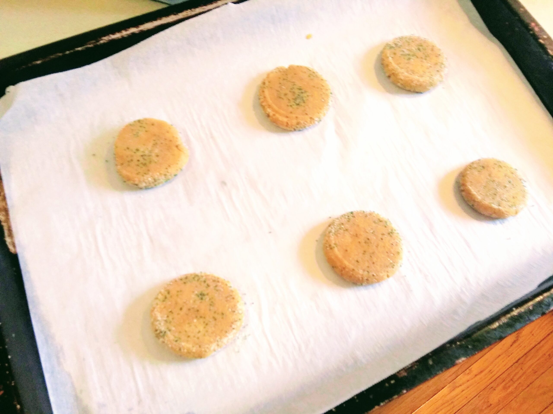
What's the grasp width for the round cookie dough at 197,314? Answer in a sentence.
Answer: The width across the round cookie dough at 197,314 works out to 0.064 metres.
